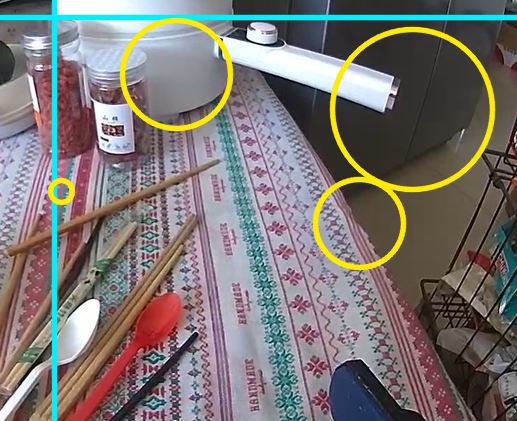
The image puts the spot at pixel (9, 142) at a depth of 459 millimeters.
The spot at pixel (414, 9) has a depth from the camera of 694 millimeters.
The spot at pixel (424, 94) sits 894 millimeters from the camera.
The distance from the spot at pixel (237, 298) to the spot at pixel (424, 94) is 750 millimeters.
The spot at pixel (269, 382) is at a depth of 290 millimeters.
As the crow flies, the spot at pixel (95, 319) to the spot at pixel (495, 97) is 1812 millimeters.
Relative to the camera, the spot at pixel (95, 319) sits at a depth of 281 millimeters.
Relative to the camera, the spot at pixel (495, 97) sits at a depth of 1595 millimeters.
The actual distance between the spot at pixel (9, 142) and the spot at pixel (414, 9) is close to 691 millimeters.
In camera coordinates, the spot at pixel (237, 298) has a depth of 340 millimeters.
